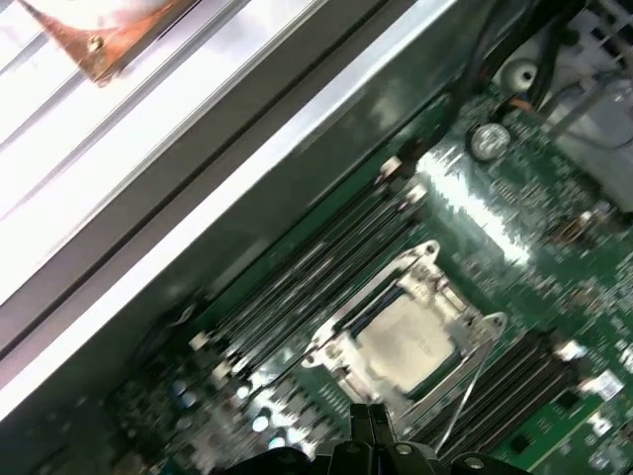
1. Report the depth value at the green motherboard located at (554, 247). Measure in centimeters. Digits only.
22.3
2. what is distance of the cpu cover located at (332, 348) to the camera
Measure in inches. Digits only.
8.7
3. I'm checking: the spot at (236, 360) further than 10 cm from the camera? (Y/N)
Y
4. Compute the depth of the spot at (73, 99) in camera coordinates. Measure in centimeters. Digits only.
26.8
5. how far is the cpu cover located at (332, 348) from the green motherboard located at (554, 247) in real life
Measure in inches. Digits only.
5.5
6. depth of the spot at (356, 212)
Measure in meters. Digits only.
0.229
